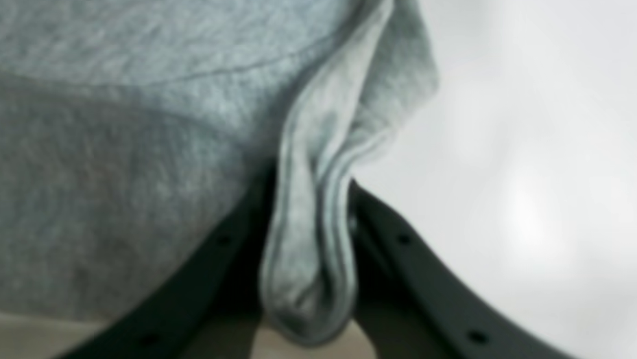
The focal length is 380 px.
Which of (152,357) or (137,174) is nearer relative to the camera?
(152,357)

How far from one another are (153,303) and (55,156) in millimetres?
74

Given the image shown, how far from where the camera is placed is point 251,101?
0.376ft

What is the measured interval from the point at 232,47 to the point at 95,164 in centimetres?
5.4

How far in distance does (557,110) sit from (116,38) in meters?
0.14

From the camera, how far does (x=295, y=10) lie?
0.12m

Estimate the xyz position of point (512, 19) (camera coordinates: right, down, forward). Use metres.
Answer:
(0.060, -0.049, 0.121)

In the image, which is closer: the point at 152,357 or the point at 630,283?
the point at 152,357

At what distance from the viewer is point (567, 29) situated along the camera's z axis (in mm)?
120

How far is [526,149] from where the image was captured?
12.2 centimetres

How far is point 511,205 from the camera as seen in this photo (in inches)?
4.83

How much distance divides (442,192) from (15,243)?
0.13 metres

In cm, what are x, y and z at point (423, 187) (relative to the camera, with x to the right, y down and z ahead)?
(3.5, 0.3, 12.5)

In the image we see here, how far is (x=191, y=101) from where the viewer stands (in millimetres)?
111

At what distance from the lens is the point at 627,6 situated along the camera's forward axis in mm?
118

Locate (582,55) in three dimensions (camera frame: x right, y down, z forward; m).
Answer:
(0.082, -0.038, 0.120)

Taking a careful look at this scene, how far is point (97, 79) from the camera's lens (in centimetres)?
10.9

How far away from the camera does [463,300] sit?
0.213ft

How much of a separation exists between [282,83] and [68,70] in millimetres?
61

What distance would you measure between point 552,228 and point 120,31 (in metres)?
0.15

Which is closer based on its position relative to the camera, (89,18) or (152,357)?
(152,357)
